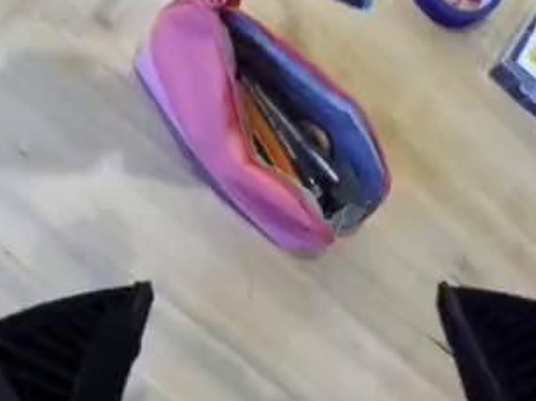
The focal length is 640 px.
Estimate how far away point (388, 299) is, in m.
0.556
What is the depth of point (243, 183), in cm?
49.4
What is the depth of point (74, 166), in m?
0.489
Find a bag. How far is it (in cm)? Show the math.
Pixel: (274, 135)
Endpoints: (153, 24), (364, 218)
Size in the image = sqrt((364 - 153)^2 + (218 - 24)^2) = 287 px
Real size: about 22.5 cm
Depth = focal length * real size / size in the image = 640 * 22.5 / 287 = 50.2 cm
